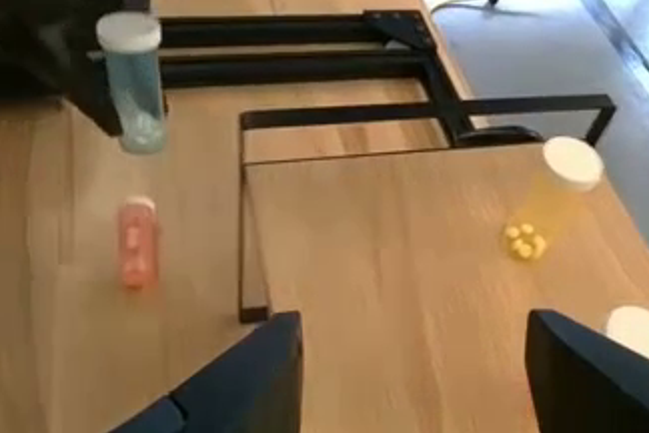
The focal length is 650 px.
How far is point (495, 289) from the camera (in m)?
0.302
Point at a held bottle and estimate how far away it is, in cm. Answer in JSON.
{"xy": [133, 79], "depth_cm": 28.1}
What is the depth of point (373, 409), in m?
0.256
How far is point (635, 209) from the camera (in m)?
1.804
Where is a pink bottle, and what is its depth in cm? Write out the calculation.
Location: (135, 241)
Endpoints: (139, 197), (139, 289)
Span in pixels = 289 − 197 = 92 px
True span ≈ 6.5 cm
Depth = focal length × true span ÷ span in pixels = 650 × 6.5 ÷ 92 = 45.9 cm
